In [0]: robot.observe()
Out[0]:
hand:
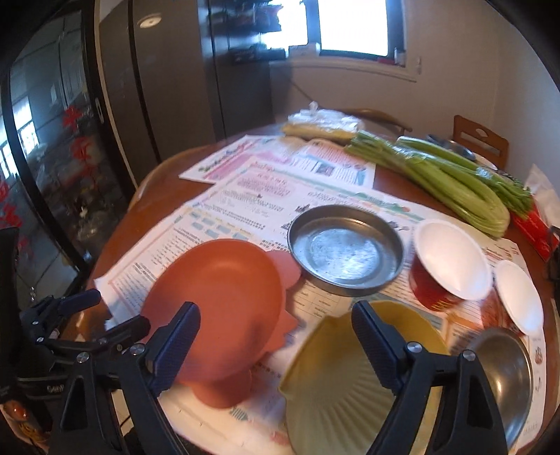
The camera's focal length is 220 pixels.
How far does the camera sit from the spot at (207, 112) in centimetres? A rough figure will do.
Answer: 77 cm.
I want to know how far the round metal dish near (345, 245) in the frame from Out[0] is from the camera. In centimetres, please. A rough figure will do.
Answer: 25 cm.
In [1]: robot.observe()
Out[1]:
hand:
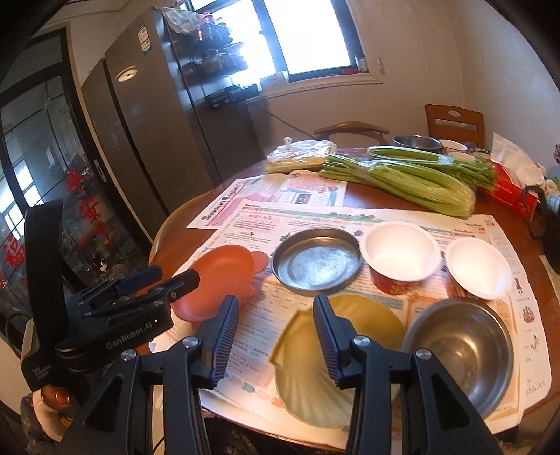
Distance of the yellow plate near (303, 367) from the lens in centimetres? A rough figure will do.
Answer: 21 cm.
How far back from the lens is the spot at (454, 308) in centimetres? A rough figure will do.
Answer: 17 cm.
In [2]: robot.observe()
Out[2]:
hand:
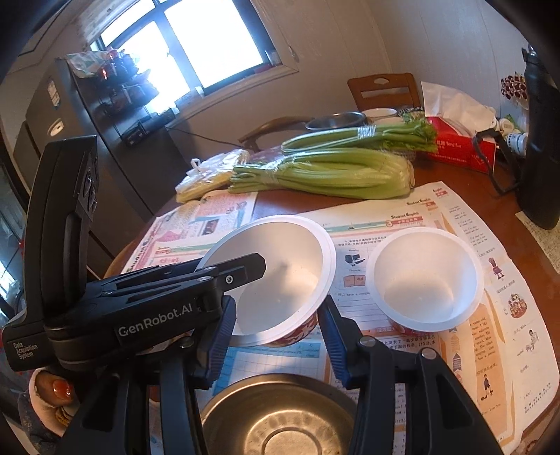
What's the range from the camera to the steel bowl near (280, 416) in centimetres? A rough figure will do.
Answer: 15 cm.
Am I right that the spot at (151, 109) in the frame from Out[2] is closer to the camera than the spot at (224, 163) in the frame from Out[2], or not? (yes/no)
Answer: No.
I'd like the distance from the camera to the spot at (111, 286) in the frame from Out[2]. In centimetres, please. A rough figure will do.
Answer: 11 cm.
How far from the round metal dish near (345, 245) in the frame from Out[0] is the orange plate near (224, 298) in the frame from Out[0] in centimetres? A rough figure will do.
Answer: 15 cm.
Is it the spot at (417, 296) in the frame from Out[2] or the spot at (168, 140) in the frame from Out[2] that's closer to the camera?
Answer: The spot at (417, 296) in the frame from Out[2].
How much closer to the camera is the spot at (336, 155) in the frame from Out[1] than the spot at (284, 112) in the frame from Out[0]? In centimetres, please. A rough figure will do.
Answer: 75 cm.
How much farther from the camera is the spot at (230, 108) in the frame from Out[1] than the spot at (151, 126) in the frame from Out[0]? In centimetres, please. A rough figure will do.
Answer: 17 cm.
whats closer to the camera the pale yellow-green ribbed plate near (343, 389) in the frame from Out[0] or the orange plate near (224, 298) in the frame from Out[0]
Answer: The pale yellow-green ribbed plate.
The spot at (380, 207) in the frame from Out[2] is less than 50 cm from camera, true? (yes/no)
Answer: Yes.
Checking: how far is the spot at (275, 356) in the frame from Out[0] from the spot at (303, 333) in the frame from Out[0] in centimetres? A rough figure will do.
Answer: 3 cm.
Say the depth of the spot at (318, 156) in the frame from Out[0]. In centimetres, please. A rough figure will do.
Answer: 43 cm.
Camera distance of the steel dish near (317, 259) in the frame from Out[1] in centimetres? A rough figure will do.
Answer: 33 cm.
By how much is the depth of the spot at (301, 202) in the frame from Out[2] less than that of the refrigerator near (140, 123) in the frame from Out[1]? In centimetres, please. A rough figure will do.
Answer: 48 cm.
